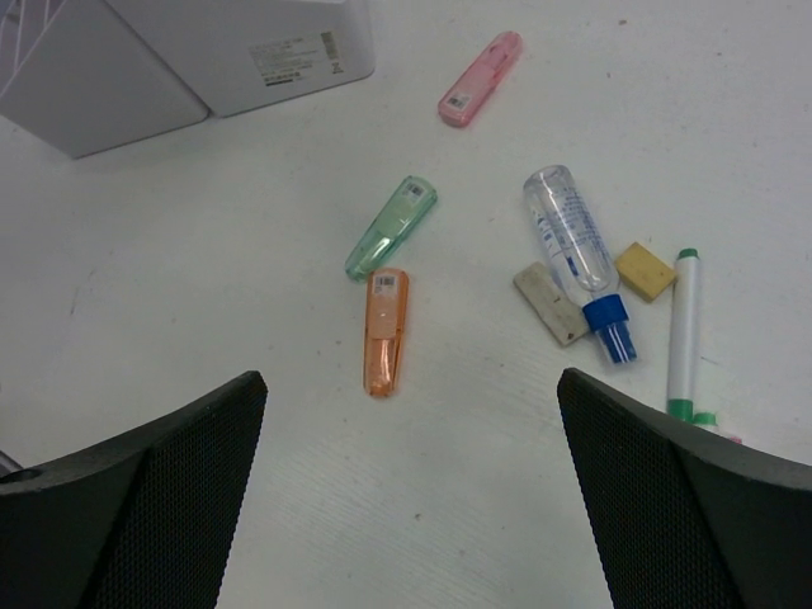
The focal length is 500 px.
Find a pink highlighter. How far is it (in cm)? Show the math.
Location: (458, 107)
Opposite edges: (445, 122), (519, 36)
Size in pixels = √((519 - 445)² + (122 - 36)²) = 113 px
True size ≈ 8.7 cm
Distance from the camera = focal length × true size / size in pixels = 500 × 8.7 / 113 = 38.5 cm
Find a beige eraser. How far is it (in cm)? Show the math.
Location: (641, 269)
Opposite edges: (622, 255), (664, 289)
Size in pixels = √((664 - 622)² + (289 - 255)²) = 54 px
True size ≈ 3.2 cm
Distance from the camera = focal length × true size / size in pixels = 500 × 3.2 / 54 = 29.6 cm
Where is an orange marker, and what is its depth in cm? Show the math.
Location: (387, 284)
Opposite edges: (381, 396), (389, 269)
Size in pixels = √((389 - 381)² + (396 - 269)²) = 127 px
True size ≈ 8.4 cm
Distance from the camera = focal length × true size / size in pixels = 500 × 8.4 / 127 = 33.1 cm
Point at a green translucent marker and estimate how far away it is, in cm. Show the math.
Location: (412, 199)
Opposite edges: (349, 276), (428, 181)
Size in pixels = √((428 - 349)² + (276 - 181)²) = 124 px
True size ≈ 8.5 cm
Distance from the camera = focal length × true size / size in pixels = 500 × 8.5 / 124 = 34.3 cm
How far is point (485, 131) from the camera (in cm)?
36.3
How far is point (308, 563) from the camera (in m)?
0.304
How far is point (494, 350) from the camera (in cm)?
31.7
